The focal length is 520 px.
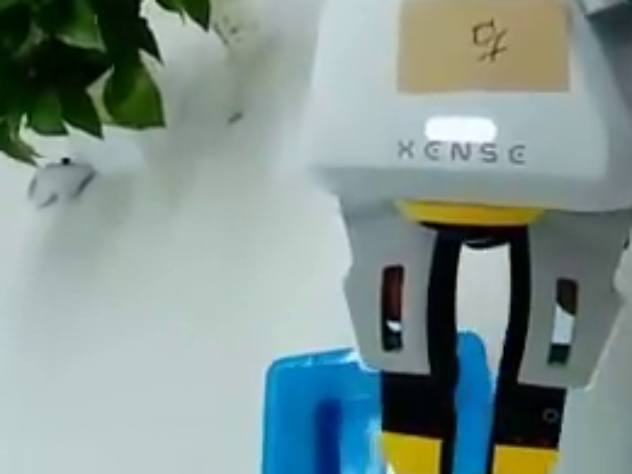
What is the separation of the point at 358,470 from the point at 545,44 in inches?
10.55

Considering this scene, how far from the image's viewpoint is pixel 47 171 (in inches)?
24.40

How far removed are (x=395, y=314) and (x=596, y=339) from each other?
0.061m

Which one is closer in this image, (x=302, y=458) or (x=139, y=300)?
(x=302, y=458)

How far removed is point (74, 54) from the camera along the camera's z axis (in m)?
0.427

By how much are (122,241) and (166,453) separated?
0.246 m

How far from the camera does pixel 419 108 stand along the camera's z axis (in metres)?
0.073

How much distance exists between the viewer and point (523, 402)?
5.45 inches

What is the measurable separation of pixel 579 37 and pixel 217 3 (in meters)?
0.651

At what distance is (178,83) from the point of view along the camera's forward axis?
694 millimetres

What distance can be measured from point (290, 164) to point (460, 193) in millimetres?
406

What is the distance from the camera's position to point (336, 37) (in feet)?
0.263

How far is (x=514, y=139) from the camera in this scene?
68mm

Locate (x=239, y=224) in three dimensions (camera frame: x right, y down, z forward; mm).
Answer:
(-68, -11, 452)

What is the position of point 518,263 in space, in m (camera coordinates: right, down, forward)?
(0.058, 0.008, 0.140)

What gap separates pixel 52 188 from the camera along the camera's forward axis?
63.5 centimetres

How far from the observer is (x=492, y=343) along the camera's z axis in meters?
0.292

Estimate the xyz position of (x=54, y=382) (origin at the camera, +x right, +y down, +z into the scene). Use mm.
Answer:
(-262, 133, 439)

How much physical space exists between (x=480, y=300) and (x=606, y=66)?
0.263m

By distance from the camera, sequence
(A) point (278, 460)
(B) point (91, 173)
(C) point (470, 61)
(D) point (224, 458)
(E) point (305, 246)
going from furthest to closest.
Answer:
1. (B) point (91, 173)
2. (E) point (305, 246)
3. (D) point (224, 458)
4. (A) point (278, 460)
5. (C) point (470, 61)

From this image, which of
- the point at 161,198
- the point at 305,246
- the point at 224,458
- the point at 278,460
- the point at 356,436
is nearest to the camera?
the point at 278,460

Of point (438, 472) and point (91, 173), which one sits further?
point (91, 173)

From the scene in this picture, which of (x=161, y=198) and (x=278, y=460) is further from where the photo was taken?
(x=161, y=198)
